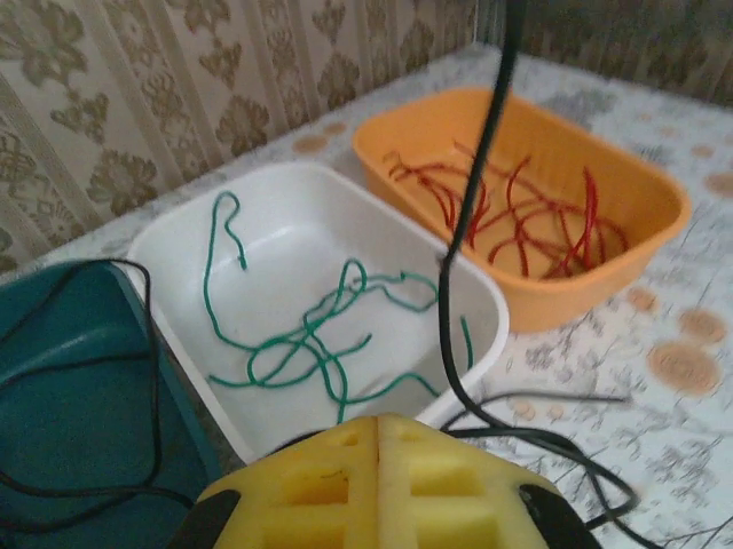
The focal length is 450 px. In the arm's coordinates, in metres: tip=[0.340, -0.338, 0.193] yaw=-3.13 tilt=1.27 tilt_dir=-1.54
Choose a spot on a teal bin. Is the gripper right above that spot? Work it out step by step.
Teal bin: at (70, 389)
Going straight down, the gripper lands: below the picture
Gap right in the picture ≈ -0.222 m
Gap up in the picture ≈ 0.124 m
Picture right, in the arm's axes = (cos(yaw), sin(yaw)) = (cos(-3.13), sin(-3.13)) = (-1.000, -0.012)
Picture up, in the arm's axes = (-sin(yaw), cos(yaw)) = (0.012, -1.000)
Move = gap right · picture right + gap up · picture up = -0.222 · (-1.000, -0.012) + 0.124 · (0.012, -1.000) = (0.223, -0.121) m
Target = tip + move = (0.340, -0.338) + (0.223, -0.121) = (0.563, -0.459) m
Length of the move = √(0.223² + (-0.121)²) = 0.254 m
Lined up (within 0.02 m)? 0.254 ≥ 0.02, so no
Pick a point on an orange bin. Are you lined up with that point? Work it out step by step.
Orange bin: at (641, 172)
Going straight down, the gripper lands: below the picture
Gap right in the picture ≈ 0.187 m
Gap up in the picture ≈ 0.237 m
Picture right, in the arm's axes = (cos(yaw), sin(yaw)) = (cos(-3.13), sin(-3.13)) = (-1.000, -0.012)
Picture up, in the arm's axes = (-sin(yaw), cos(yaw)) = (0.012, -1.000)
Move = gap right · picture right + gap up · picture up = 0.187 · (-1.000, -0.012) + 0.237 · (0.012, -1.000) = (-0.184, -0.239) m
Target = tip + move = (0.340, -0.338) + (-0.184, -0.239) = (0.156, -0.577) m
Length of the move = √((-0.184)² + (-0.239)²) = 0.302 m
Lined up (within 0.02 m)? 0.302 ≥ 0.02, so no
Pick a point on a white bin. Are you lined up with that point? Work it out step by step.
White bin: at (172, 235)
Going straight down, the gripper lands: below the picture
Gap right in the picture ≈ -0.157 m
Gap up in the picture ≈ 0.217 m
Picture right, in the arm's axes = (cos(yaw), sin(yaw)) = (cos(-3.13), sin(-3.13)) = (-1.000, -0.012)
Picture up, in the arm's axes = (-sin(yaw), cos(yaw)) = (0.012, -1.000)
Move = gap right · picture right + gap up · picture up = -0.157 · (-1.000, -0.012) + 0.217 · (0.012, -1.000) = (0.160, -0.215) m
Target = tip + move = (0.340, -0.338) + (0.160, -0.215) = (0.500, -0.553) m
Length of the move = √(0.160² + (-0.215)²) = 0.268 m
Lined up (within 0.02 m)? 0.268 ≥ 0.02, so no
